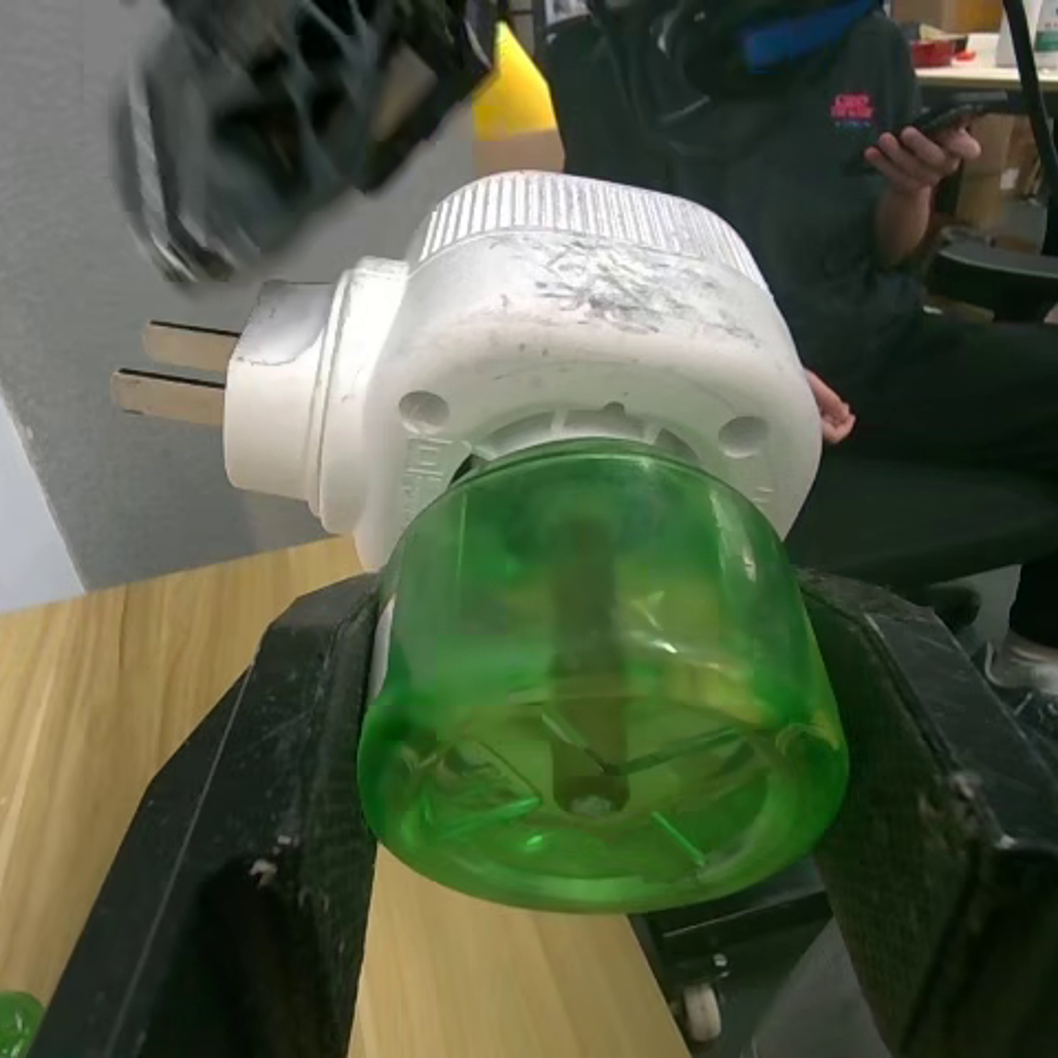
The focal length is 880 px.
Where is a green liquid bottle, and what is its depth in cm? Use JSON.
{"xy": [602, 732], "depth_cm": 6.7}
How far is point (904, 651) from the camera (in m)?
0.071
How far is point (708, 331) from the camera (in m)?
0.087
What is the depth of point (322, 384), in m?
0.102
